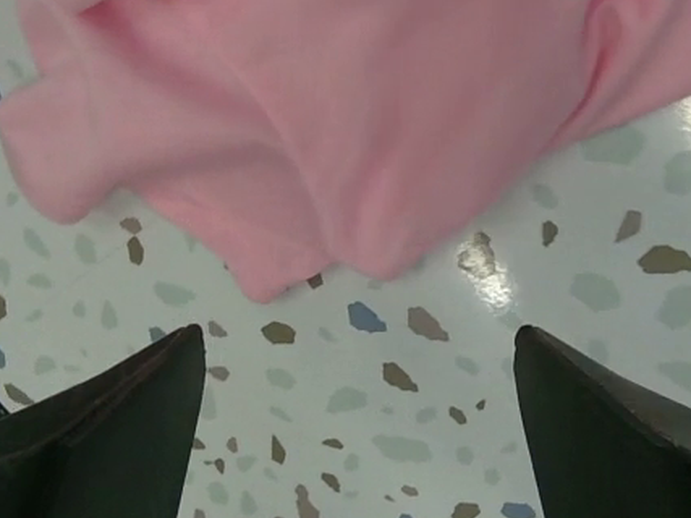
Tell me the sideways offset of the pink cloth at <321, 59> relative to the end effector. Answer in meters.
0.014 meters left.
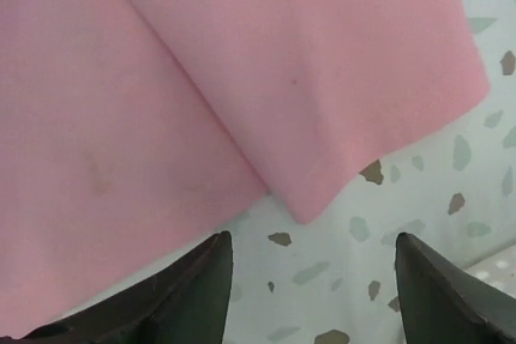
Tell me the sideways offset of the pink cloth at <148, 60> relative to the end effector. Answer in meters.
0.053 meters left.
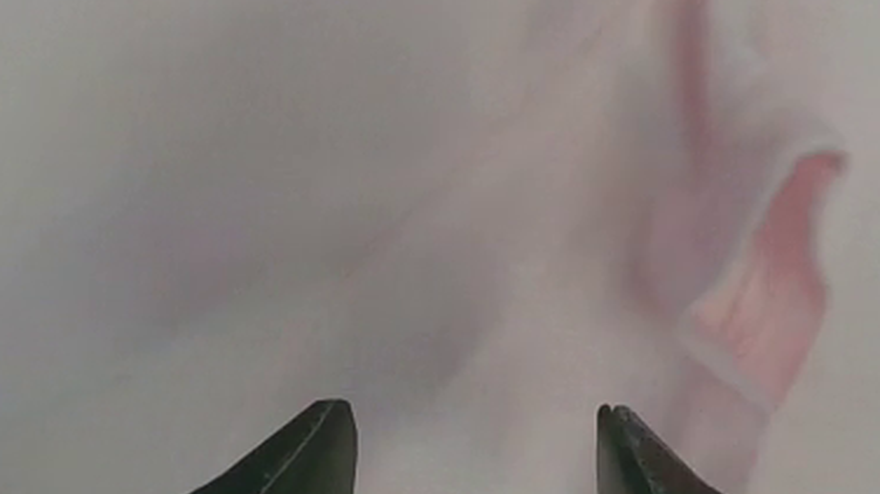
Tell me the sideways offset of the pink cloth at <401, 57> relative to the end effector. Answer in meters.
0.014 meters left.
